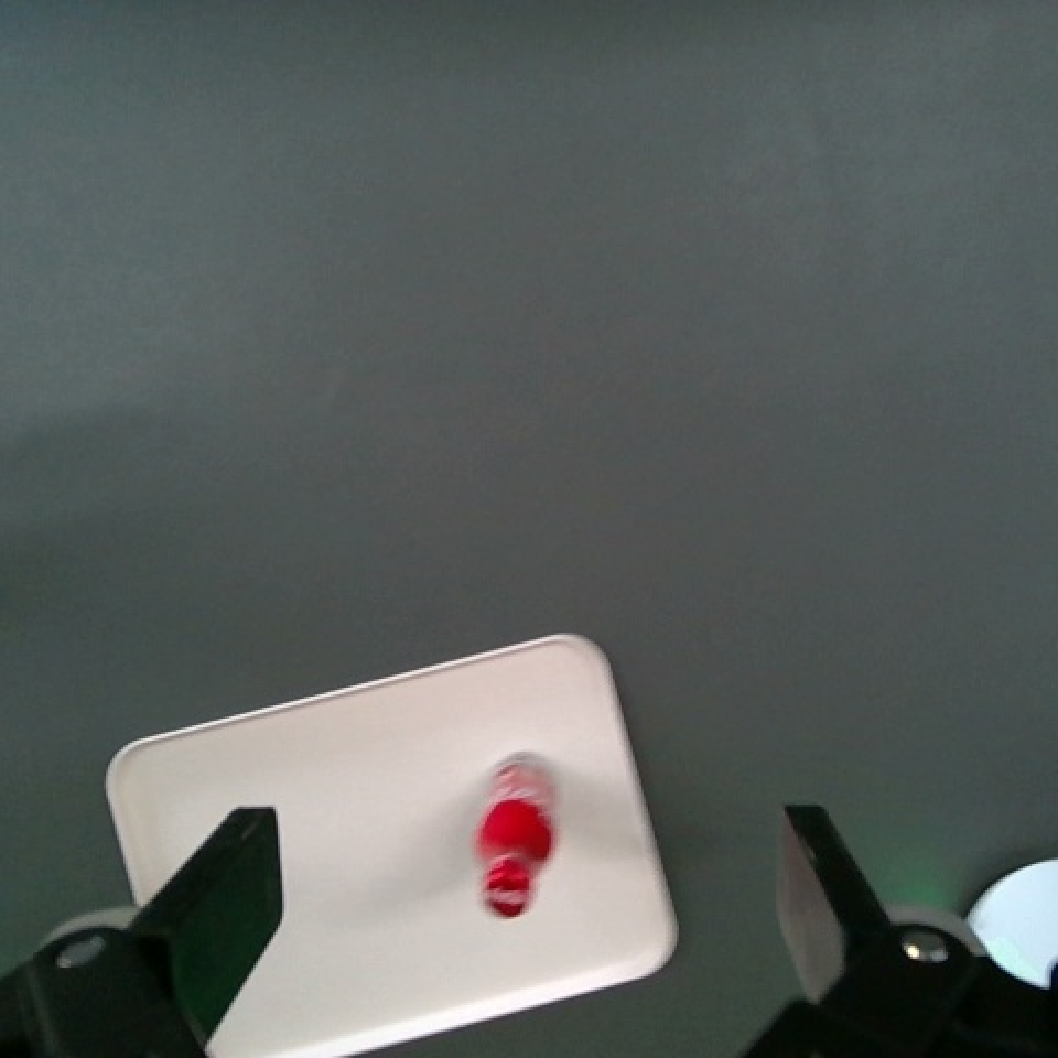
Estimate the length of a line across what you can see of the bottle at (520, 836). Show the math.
True size ~ 4.3 cm
Endpoints: (481, 825), (551, 845)
Apparent size = sqrt((551 - 481)**2 + (845 - 825)**2) = 73 px
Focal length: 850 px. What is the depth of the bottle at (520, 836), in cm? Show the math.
Depth = focal length * true size / apparent size = 850 * 4.3 / 73 = 50.1 cm
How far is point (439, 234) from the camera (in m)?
0.594
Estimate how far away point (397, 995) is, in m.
0.636
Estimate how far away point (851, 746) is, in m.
0.641
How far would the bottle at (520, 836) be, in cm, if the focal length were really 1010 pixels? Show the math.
Depth = focal length * true size / apparent size = 1010 * 4.3 / 73 = 59.5 cm
